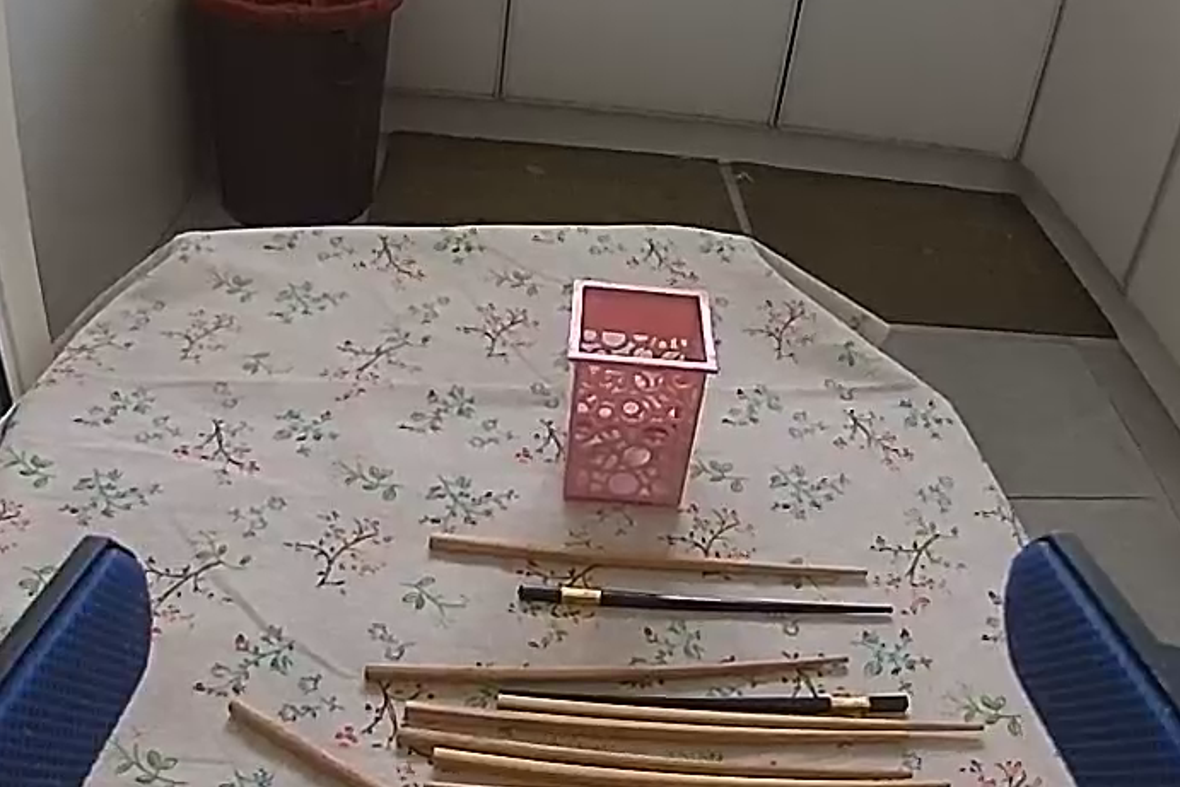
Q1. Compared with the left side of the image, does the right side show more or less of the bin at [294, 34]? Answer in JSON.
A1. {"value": "less"}

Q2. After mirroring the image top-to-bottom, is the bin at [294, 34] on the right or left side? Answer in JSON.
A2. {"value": "left"}

